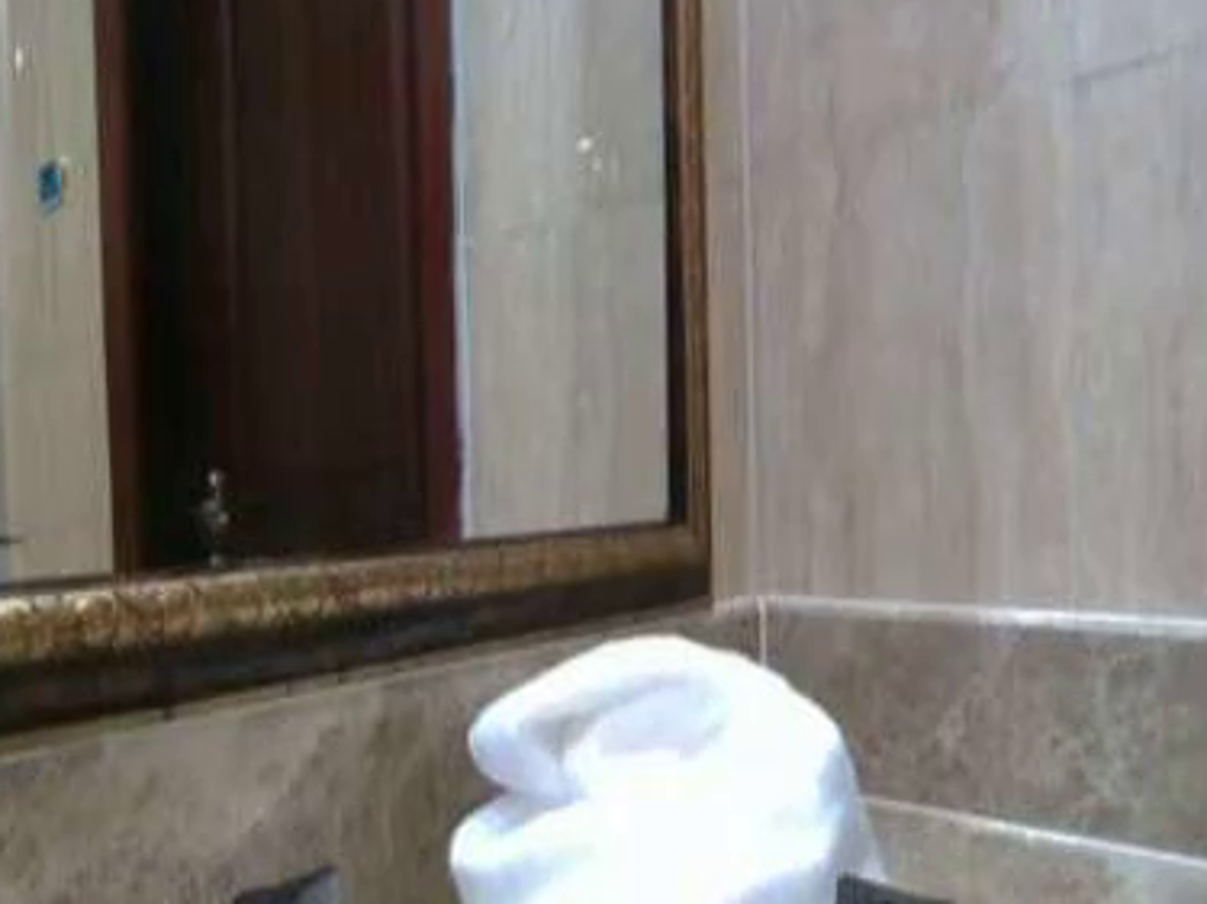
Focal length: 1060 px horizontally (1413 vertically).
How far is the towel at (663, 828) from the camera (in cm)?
55.6
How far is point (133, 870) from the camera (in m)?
0.478
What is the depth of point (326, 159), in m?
1.372
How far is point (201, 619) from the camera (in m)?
0.495
